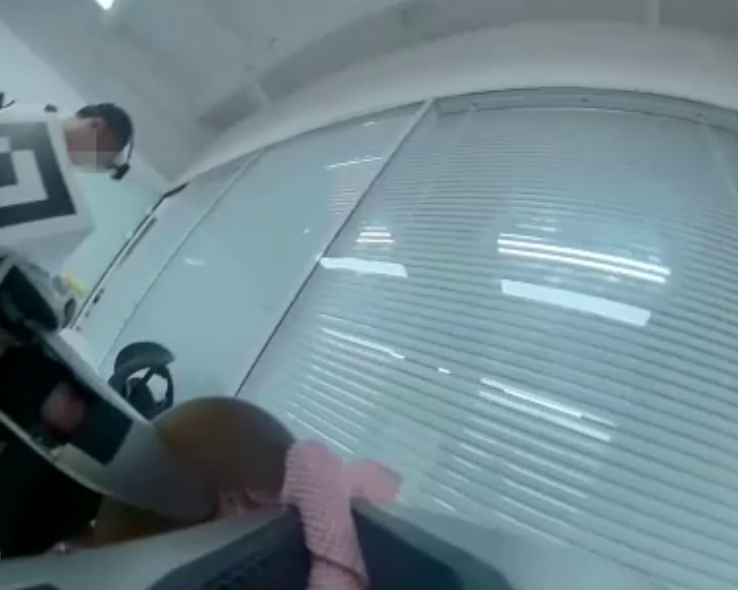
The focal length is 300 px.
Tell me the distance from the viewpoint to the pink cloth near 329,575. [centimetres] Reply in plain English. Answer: Relative to the camera, the pink cloth near 329,575 sits at a depth of 7.2 centimetres.
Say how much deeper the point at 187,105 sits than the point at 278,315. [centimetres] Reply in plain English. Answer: The difference in camera distance, the point at 187,105 minus the point at 278,315, is 170.9 centimetres.
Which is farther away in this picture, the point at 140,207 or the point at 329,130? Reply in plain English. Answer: In this photo, of the point at 140,207 and the point at 329,130, the more distant one is the point at 140,207.
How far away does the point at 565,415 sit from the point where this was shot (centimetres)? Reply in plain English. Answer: The estimated depth of the point at 565,415 from the camera is 34.3 centimetres.
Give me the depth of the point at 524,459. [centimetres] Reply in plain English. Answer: The range from the camera to the point at 524,459 is 33.0 centimetres.
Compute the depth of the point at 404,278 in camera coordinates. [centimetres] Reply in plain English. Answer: Relative to the camera, the point at 404,278 sits at a depth of 60.0 centimetres.
